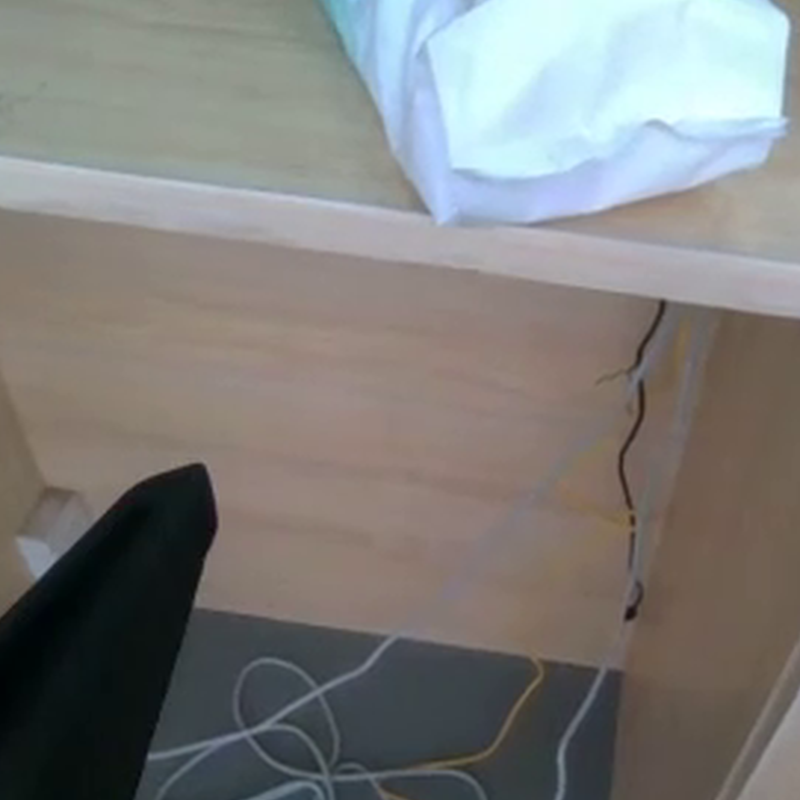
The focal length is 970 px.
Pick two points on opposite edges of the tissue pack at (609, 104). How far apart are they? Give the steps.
True size: about 12.5 cm
Edges: (376, 104), (783, 104)
Size in pixels = 783 - 376 = 407 px
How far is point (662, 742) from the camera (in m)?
0.80
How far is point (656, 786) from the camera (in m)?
0.80
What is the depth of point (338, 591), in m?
1.17
